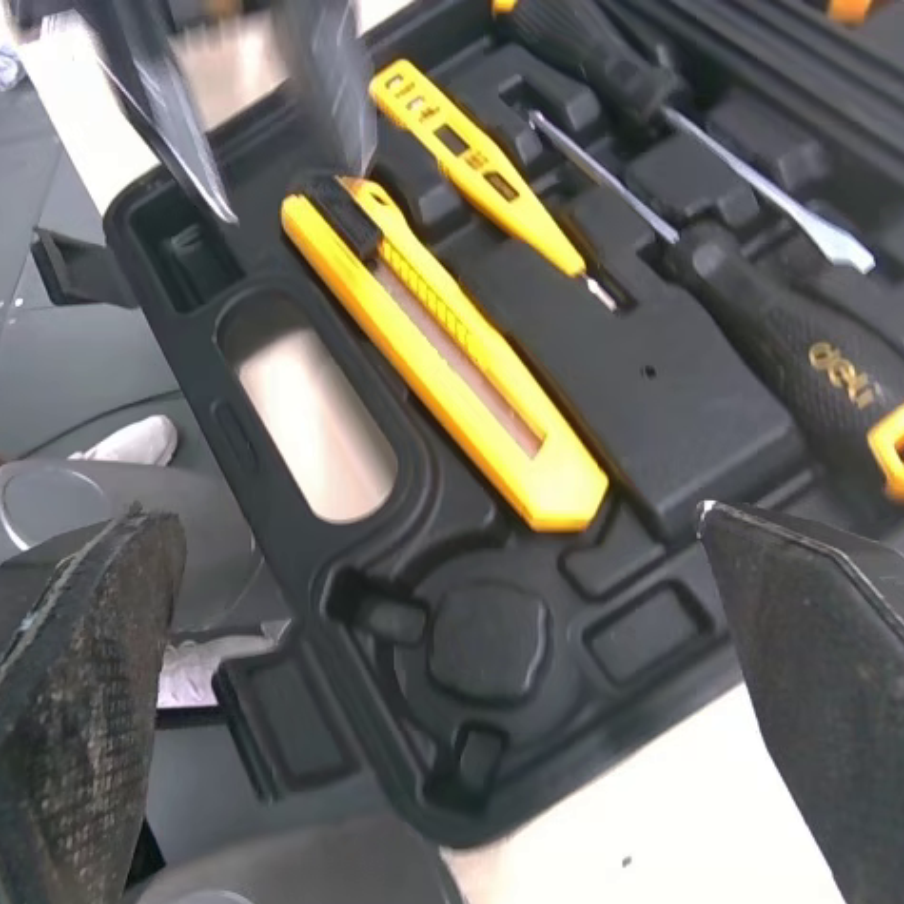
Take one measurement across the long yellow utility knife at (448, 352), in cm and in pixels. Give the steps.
True size ≈ 2.7 cm
Endpoints: (409, 384), (486, 321)
Apparent size = √((486 - 409)² + (384 - 321)²) = 99 px
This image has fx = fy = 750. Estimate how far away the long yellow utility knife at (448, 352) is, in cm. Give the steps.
Depth = focal length · true size / apparent size = 750 · 2.7 / 99 = 20.5 cm
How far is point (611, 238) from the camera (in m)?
0.207
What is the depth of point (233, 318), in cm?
22.7
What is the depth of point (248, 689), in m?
0.165
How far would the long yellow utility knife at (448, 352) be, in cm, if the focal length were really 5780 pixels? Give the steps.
Depth = focal length · true size / apparent size = 5780 · 2.7 / 99 = 157.6 cm
